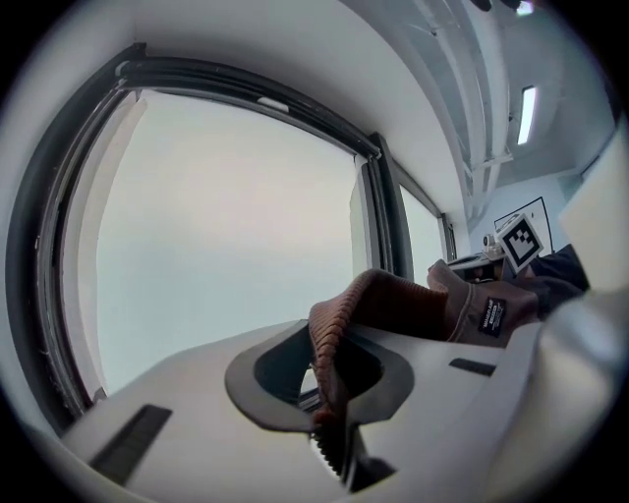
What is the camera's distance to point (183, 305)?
20.2cm

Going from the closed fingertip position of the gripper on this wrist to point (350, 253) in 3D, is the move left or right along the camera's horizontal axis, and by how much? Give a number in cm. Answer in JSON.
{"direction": "right", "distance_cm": 10.4}

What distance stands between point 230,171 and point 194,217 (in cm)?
12.3

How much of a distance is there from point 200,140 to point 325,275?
0.442 m

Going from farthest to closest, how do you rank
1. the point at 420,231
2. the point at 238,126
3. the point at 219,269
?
the point at 420,231
the point at 238,126
the point at 219,269

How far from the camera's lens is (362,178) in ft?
1.689

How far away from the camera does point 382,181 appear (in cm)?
50.4

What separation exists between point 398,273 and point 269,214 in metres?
0.432

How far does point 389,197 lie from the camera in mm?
486

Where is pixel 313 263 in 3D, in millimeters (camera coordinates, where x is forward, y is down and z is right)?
(370, 35, -4)

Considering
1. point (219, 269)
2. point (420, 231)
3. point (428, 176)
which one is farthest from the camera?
point (420, 231)

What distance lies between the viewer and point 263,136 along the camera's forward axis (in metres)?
0.310

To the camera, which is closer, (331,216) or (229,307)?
(229,307)

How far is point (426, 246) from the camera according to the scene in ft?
3.354

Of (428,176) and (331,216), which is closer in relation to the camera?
(331,216)

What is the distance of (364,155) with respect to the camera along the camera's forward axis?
0.479 metres

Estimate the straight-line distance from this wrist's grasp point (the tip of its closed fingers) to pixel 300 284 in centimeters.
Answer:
23.9

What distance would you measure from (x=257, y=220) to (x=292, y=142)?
9.75 inches

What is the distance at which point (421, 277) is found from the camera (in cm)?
87.2

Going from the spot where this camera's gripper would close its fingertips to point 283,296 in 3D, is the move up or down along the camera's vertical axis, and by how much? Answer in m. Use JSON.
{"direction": "down", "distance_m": 0.050}

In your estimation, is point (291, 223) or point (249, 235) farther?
point (291, 223)

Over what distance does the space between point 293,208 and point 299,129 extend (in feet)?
0.835

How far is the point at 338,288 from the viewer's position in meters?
0.414

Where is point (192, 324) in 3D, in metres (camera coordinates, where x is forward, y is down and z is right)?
(0.206, 0.135, -0.220)

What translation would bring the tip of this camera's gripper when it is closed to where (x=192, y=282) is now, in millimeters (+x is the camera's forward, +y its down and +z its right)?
(107, 5, -225)

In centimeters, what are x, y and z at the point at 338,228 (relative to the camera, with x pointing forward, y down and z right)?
(43.6, -6.4, 7.2)

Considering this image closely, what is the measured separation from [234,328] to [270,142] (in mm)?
434
